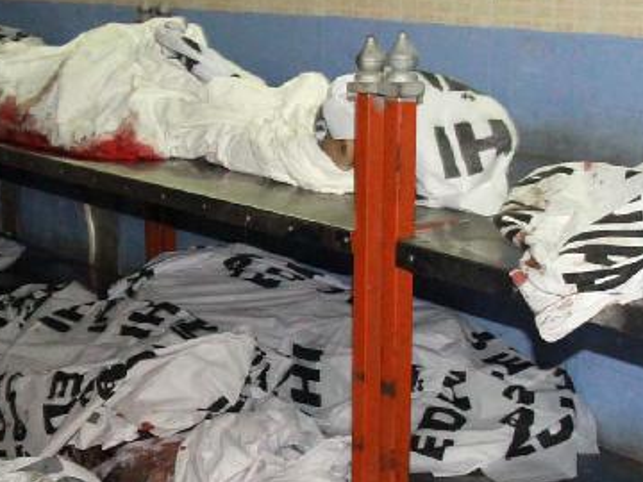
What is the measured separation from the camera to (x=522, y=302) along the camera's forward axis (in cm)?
225

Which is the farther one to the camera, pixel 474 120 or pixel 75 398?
pixel 75 398

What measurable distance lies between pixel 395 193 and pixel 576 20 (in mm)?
1032

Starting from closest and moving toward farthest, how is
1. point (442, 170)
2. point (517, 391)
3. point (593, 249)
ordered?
point (593, 249), point (442, 170), point (517, 391)

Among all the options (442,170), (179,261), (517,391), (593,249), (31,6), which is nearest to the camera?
(593,249)

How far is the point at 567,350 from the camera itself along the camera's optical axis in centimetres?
345

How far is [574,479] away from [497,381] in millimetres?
298

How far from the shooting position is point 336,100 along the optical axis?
2.97 meters

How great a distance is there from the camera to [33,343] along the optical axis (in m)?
3.76

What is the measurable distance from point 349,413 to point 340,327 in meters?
0.32

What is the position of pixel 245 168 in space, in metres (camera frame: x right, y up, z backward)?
(-0.18, 0.17, -3.23)

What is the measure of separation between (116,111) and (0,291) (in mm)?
1463

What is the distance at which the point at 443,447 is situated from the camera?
3208 millimetres

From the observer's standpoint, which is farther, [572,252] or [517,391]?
[517,391]

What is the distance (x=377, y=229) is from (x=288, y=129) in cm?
78

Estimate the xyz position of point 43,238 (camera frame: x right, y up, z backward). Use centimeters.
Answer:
(-114, 1, -544)

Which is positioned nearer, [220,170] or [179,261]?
[220,170]

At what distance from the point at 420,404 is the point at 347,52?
1131 millimetres

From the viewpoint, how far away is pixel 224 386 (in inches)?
128

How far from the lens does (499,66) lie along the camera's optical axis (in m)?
3.44

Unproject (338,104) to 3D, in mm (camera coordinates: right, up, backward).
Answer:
(35, 295, -2966)

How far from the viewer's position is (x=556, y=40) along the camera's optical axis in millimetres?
3296

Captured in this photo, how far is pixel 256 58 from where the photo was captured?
13.8 ft
